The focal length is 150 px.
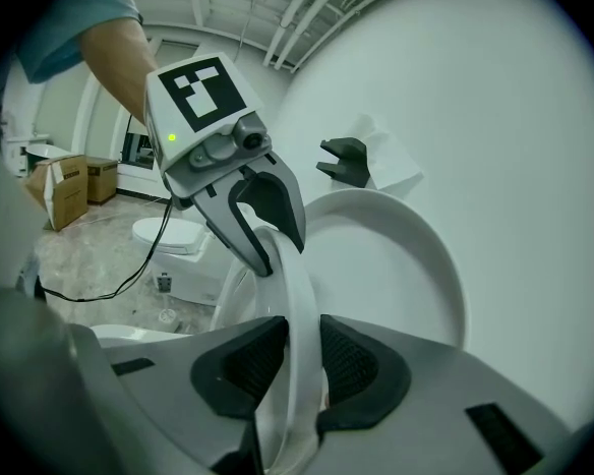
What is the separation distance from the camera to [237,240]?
129 millimetres

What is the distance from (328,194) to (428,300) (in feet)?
0.566

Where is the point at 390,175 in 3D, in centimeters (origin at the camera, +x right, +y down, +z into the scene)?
(19.9, -13.5, 28.8)

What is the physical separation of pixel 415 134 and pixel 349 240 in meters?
0.311

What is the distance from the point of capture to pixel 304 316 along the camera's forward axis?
0.321 ft

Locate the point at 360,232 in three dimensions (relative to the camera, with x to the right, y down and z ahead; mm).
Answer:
(79, -7, 182)

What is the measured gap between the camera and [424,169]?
0.776 ft

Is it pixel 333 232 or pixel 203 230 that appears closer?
pixel 333 232

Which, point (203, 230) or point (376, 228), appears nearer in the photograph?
point (376, 228)

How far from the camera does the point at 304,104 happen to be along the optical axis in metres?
0.930

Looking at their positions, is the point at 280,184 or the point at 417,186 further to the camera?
the point at 417,186

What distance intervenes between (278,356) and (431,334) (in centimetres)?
11.7

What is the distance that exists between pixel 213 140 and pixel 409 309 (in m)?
0.212

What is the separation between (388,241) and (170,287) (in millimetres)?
858

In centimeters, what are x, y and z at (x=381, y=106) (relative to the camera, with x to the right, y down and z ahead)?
(24.7, -39.2, 33.9)

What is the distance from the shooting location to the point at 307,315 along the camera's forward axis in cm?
9.9

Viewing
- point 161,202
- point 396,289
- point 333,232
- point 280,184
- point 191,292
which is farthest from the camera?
point 161,202

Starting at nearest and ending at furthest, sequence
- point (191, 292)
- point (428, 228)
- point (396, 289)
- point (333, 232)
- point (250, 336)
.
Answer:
1. point (250, 336)
2. point (428, 228)
3. point (396, 289)
4. point (333, 232)
5. point (191, 292)

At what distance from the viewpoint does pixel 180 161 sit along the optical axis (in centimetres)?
9.6

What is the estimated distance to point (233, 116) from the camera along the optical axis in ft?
0.309

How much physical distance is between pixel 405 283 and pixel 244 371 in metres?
0.140

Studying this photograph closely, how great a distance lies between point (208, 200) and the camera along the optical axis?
0.113 m

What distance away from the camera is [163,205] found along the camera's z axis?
179.0 cm
